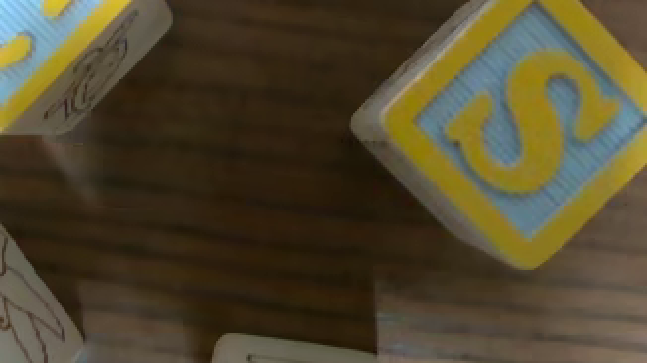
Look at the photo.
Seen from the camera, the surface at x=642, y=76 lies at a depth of 8.9 cm.
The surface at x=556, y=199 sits 8.9 cm from the camera.
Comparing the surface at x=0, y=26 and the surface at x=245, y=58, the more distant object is the surface at x=245, y=58.
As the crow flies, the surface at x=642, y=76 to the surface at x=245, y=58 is 6.1 cm.
